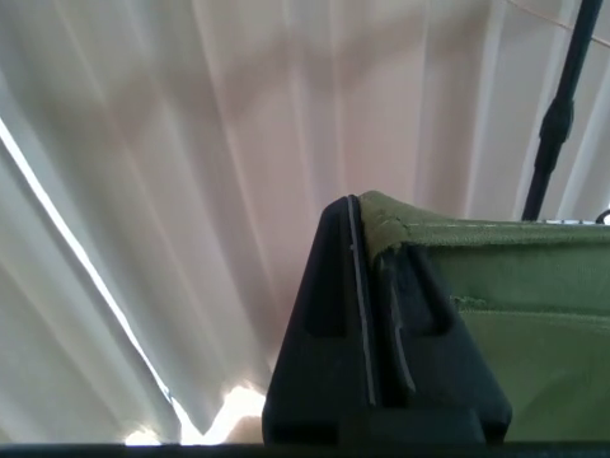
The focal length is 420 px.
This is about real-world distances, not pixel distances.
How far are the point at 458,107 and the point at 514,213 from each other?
415 mm

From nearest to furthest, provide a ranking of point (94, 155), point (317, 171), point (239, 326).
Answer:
point (94, 155), point (317, 171), point (239, 326)

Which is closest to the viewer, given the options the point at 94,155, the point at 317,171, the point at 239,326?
the point at 94,155

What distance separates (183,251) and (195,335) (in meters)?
0.233

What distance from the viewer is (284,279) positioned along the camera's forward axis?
2.902 ft

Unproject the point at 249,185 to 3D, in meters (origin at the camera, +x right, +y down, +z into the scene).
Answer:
(-0.098, -0.079, 0.740)

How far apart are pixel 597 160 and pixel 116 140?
1.178 m

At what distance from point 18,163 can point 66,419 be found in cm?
59.1

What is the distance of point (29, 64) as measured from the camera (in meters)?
0.495

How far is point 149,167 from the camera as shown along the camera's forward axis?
0.634 metres

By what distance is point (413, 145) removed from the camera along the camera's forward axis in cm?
77.5

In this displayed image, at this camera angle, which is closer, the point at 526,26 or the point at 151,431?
the point at 526,26

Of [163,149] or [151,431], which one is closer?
[163,149]

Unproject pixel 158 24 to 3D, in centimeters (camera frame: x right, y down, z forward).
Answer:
(-18.0, -25.2, 51.5)

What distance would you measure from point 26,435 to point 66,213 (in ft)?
1.701

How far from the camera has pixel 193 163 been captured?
2.049 ft

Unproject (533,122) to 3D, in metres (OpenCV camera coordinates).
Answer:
(0.510, -0.239, 0.892)

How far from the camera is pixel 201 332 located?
0.895 meters

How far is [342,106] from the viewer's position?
2.349 feet

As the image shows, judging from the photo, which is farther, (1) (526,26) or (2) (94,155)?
(1) (526,26)

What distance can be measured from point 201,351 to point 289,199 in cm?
41.8

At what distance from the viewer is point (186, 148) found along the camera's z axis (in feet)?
1.981

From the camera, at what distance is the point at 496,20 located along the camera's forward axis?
0.702 m
